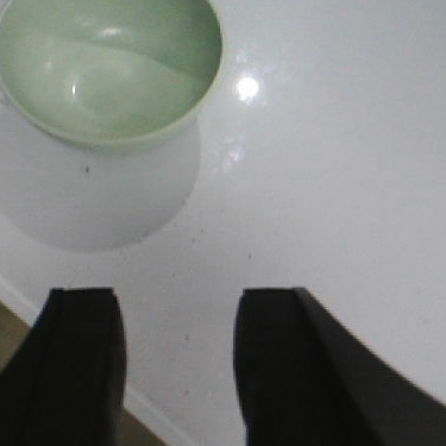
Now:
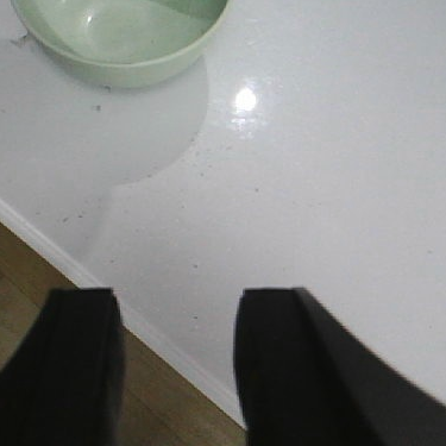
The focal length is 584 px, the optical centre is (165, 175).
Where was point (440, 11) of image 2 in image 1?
[438, 60]
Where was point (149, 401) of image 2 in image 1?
hidden
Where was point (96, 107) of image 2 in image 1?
[85, 169]
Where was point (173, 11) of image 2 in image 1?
[163, 66]
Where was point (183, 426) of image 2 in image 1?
hidden
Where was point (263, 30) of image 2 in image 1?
[256, 84]
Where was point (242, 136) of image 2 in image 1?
[234, 200]
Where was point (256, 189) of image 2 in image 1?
[248, 258]
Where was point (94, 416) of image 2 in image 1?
on the gripper
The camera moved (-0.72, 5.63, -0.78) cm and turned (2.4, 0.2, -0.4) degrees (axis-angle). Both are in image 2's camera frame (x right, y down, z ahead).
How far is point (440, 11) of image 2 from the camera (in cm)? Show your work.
In image 1: (438, 60)
Lens distortion: small
Corrected for the turn = (438, 60) rotated by (-2.4, -0.2, 0.4) degrees = (434, 87)
Parallax in y = 87 - 11 = 76 px
Pixels from centre = 87 - 175 = -88 px
Depth = (focal length * move down - pixels from centre * move ahead) / parallax = (584 * 5.63 - (-88) * (-0.78)) / 76 = (3287.92 - 68.64) / 76 = 3219.28 / 76 = 42.4 cm
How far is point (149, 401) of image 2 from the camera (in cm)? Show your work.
In image 1: hidden, so can't triangulate
Depth ≈ 104.3 cm
